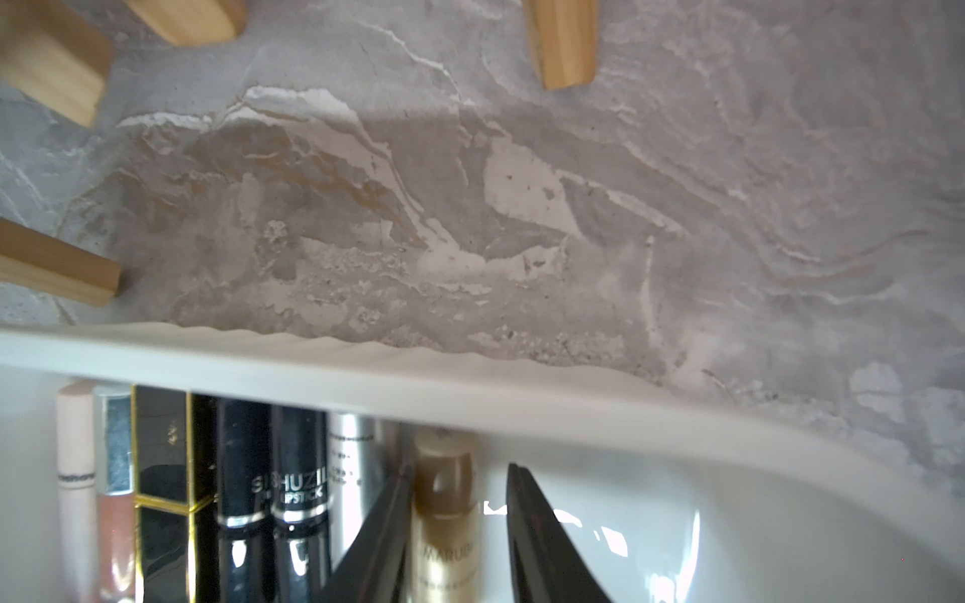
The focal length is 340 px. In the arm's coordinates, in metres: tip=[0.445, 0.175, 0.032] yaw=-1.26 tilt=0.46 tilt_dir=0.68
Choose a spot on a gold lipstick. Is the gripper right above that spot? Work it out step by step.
Gold lipstick: at (443, 500)
Spot straight below the gripper: (481, 491)
Gap right in the picture ≈ -0.009 m
Gap up in the picture ≈ 0.000 m
Picture right, in the arm's axes = (cos(yaw), sin(yaw)) = (cos(-1.26), sin(-1.26)) = (0.306, -0.952)
Picture up, in the arm's axes = (-sin(yaw), cos(yaw)) = (0.952, 0.306)
Move = gap right × picture right + gap up × picture up = -0.009 × (0.306, -0.952) + 0.000 × (0.952, 0.306) = (-0.003, 0.009) m
Goal = tip + move = (0.445, 0.175) + (-0.003, 0.009) = (0.442, 0.184) m
Length of the move = √((-0.003)² + 0.009²) = 0.009 m
Lined up (within 0.02 m)? 0.009 < 0.02, so yes
